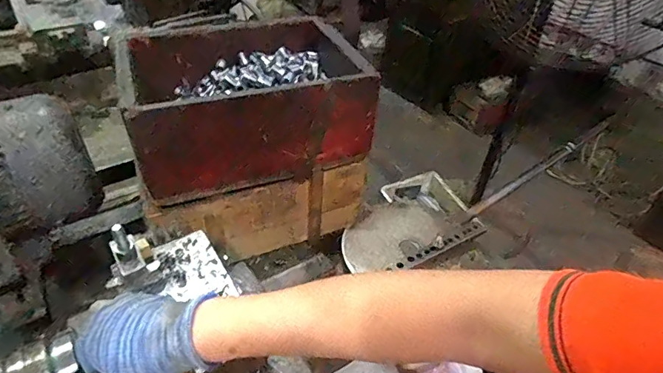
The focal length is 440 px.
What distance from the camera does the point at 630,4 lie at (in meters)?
1.636

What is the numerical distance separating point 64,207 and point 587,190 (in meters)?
2.100

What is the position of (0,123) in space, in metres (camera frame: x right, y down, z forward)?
(-0.438, -0.084, 0.574)

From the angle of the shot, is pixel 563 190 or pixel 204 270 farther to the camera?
pixel 563 190

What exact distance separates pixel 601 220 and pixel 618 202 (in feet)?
0.372

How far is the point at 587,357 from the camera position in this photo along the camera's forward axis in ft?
0.846

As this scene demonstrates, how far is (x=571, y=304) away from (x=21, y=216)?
642mm

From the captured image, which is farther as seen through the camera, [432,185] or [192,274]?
[432,185]

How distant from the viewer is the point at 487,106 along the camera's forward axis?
8.317 feet

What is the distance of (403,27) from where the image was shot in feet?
8.588

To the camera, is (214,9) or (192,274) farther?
(214,9)

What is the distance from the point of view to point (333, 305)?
0.327 meters

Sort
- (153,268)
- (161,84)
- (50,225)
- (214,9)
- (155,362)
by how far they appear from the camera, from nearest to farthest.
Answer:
1. (155,362)
2. (153,268)
3. (50,225)
4. (161,84)
5. (214,9)

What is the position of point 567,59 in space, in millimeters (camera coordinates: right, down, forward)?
(1219, -656, 2303)

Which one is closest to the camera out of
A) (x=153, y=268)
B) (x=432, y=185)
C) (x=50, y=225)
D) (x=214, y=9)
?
(x=153, y=268)

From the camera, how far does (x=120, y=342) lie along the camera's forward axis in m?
0.340

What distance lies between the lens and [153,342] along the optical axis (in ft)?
1.105

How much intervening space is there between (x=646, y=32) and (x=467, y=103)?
2.928ft

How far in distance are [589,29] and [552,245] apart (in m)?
0.948

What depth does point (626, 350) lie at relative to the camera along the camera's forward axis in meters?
0.251

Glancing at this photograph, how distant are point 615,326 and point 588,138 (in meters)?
2.210

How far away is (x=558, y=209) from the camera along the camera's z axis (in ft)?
6.468

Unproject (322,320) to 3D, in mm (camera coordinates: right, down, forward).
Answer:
(-7, 99, 324)
